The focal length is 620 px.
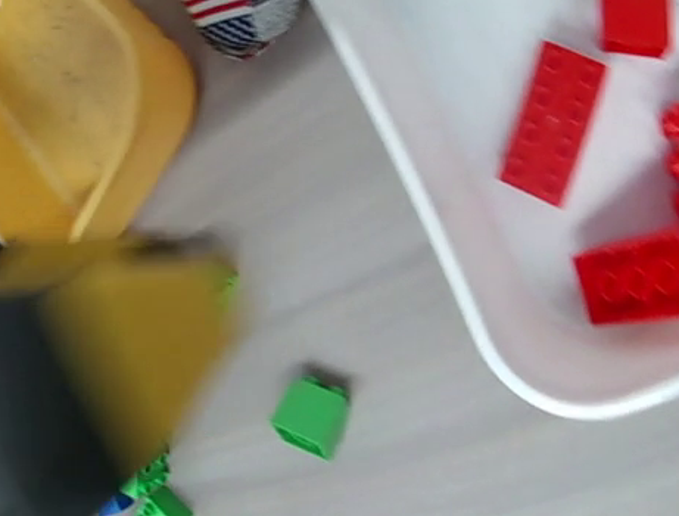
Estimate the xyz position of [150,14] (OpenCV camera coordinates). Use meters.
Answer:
(-0.109, -0.147, 0.341)

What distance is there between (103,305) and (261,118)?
0.24 m

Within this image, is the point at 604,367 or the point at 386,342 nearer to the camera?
the point at 604,367

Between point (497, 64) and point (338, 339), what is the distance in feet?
0.52

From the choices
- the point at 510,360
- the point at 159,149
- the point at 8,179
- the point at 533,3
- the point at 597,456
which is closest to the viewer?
the point at 510,360

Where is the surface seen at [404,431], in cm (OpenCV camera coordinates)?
(3.5, 8.9, 31.4)

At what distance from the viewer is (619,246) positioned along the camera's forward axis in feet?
0.76

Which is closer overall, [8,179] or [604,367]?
[604,367]

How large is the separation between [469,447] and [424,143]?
0.15m

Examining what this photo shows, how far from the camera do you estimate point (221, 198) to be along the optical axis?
1.118ft

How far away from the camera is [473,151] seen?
276 millimetres

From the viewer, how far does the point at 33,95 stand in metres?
0.39

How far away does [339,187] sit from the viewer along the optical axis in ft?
1.01

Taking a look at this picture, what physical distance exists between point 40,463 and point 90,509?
1.2 cm

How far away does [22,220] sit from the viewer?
1.172 feet

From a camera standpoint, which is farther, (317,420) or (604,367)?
(317,420)

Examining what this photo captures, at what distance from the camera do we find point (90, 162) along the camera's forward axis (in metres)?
0.37

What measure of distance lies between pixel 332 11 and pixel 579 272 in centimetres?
14.6

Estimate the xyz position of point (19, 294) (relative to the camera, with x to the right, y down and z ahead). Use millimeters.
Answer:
(-50, 6, 89)

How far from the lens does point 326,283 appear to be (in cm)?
32.2

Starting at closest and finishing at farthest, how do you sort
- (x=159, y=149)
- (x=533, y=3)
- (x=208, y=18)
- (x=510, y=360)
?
(x=510, y=360) → (x=533, y=3) → (x=208, y=18) → (x=159, y=149)

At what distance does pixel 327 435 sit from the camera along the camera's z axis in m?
0.31

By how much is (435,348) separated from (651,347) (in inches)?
4.38
